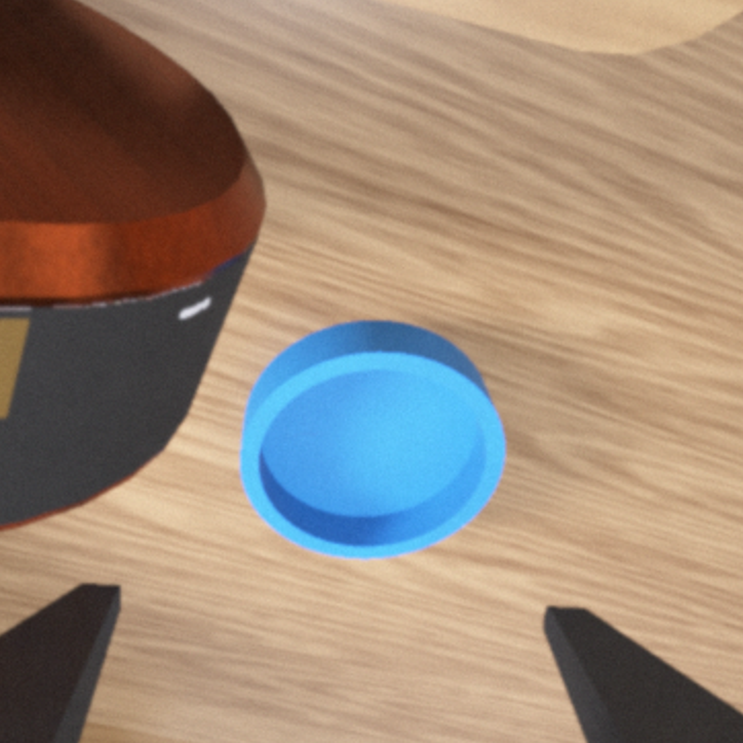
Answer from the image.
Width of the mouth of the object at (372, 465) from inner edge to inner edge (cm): 4.3
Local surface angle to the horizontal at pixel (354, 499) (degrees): 0
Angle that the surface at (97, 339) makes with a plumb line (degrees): 45
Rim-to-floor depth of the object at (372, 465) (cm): 0.9
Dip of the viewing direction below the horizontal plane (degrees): 57
